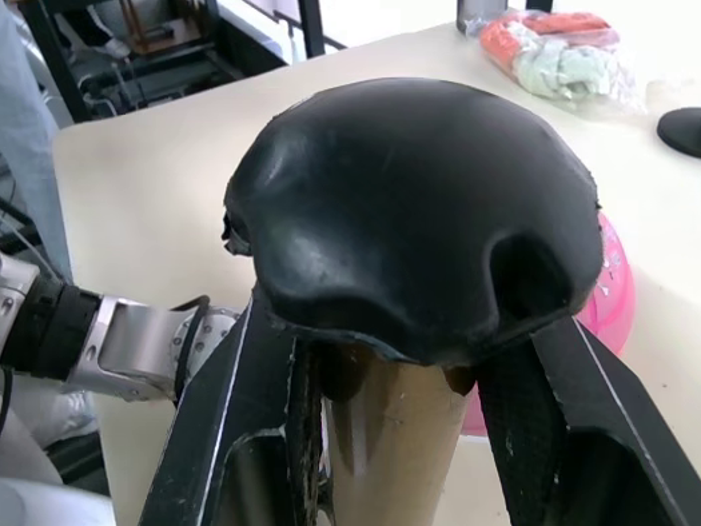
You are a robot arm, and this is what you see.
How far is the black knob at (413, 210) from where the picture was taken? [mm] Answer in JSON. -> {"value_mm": 57}
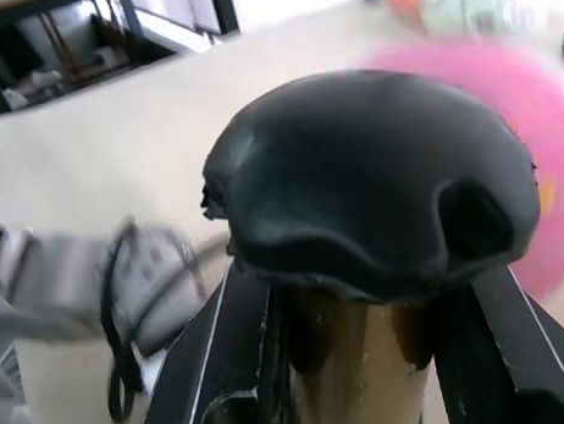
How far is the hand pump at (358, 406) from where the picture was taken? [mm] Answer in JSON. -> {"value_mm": 82}
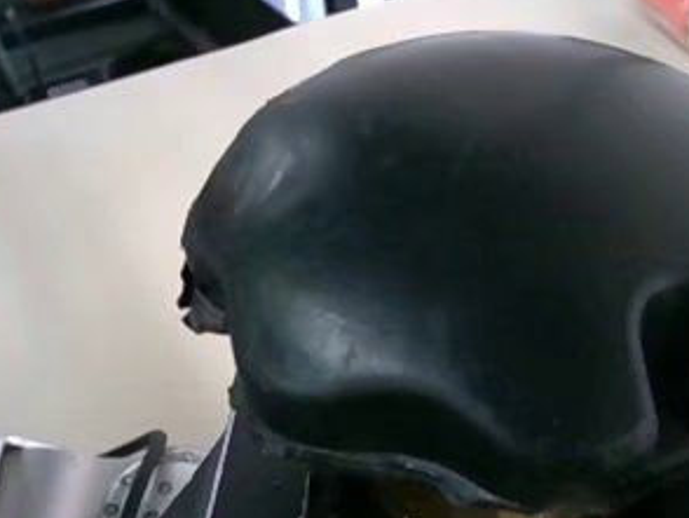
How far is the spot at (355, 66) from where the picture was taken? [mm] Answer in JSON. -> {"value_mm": 70}
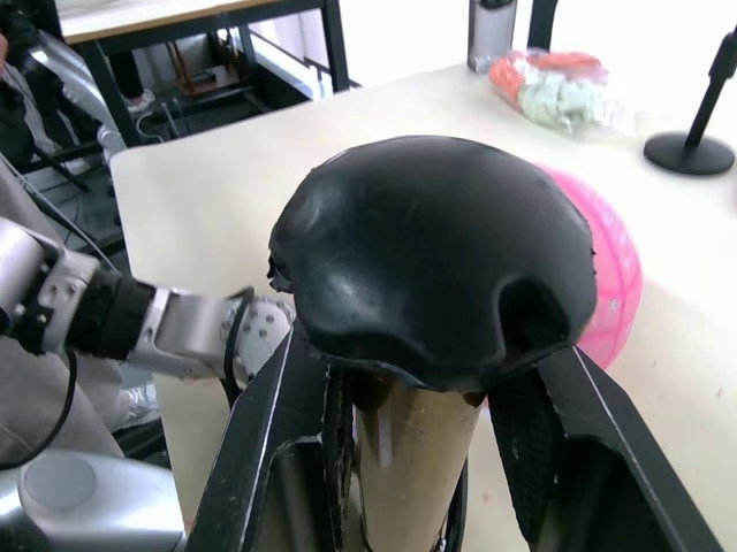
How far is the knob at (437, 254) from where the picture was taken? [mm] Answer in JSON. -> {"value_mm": 57}
